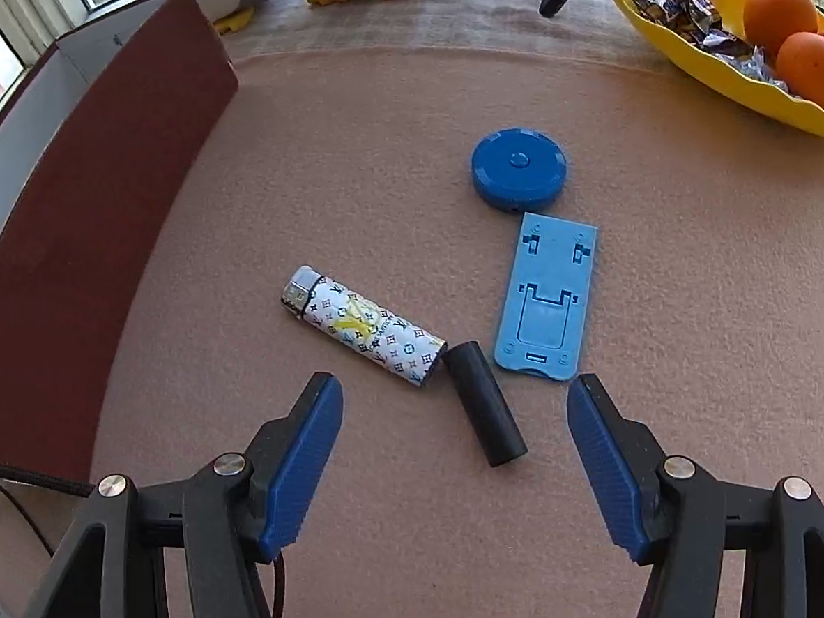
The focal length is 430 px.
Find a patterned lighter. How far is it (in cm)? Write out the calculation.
Location: (399, 345)
Endpoints: (349, 346), (372, 302)
Apparent size = sqrt((372 - 349)**2 + (346 - 302)**2) = 50 px
Actual size ~ 2.2 cm
Distance from the camera = focal length * actual size / apparent size = 430 * 2.2 / 50 = 18.9 cm
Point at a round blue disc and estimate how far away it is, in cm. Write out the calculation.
Location: (519, 166)
Endpoints: (472, 170), (566, 170)
Apparent size = 566 - 472 = 94 px
Actual size ~ 4.9 cm
Distance from the camera = focal length * actual size / apparent size = 430 * 4.9 / 94 = 22.4 cm
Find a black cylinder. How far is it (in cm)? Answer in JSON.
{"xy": [476, 386], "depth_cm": 16.8}
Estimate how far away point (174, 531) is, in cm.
5.9
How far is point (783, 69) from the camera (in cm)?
22.4
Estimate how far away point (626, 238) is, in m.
0.207
